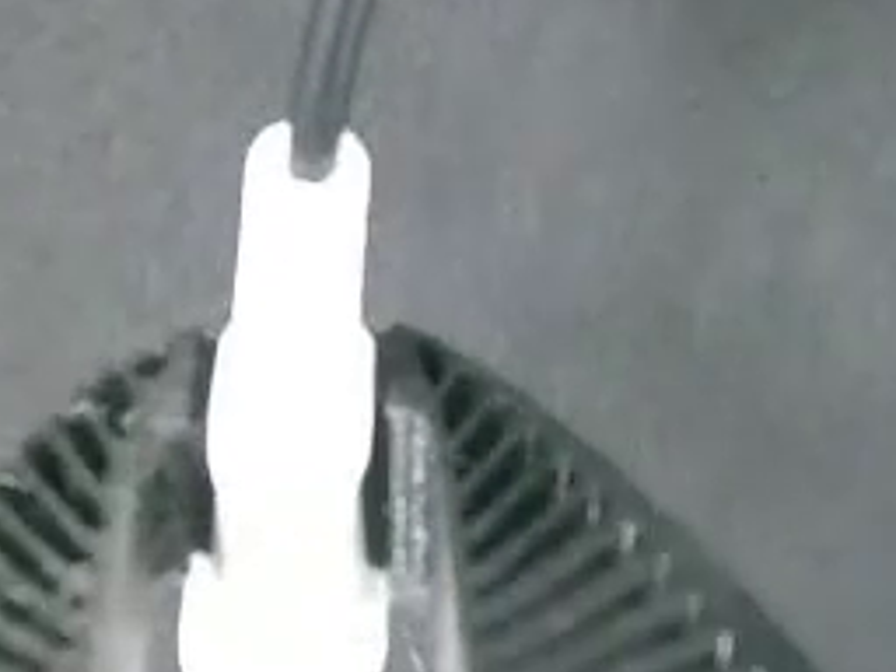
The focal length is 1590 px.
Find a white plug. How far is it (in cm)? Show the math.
Pixel: (285, 617)
Edge pixels: (208, 441), (372, 441)
Size in the image = 372 - 208 = 164 px
True size ≈ 1.3 cm
Distance from the camera = focal length * true size / size in the image = 1590 * 1.3 / 164 = 12.6 cm
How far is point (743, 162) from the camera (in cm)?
18.4
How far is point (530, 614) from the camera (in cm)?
9.6
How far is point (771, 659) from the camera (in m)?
0.091
